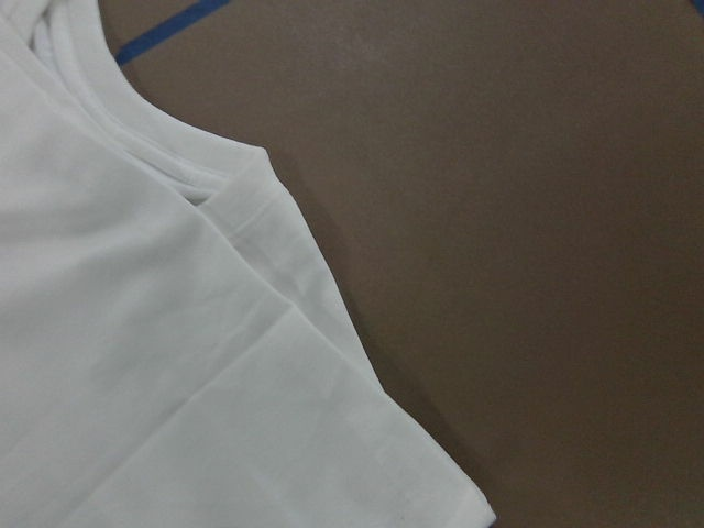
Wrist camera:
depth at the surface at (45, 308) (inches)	9.6
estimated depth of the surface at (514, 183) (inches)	9.2
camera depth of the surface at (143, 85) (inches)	10.4
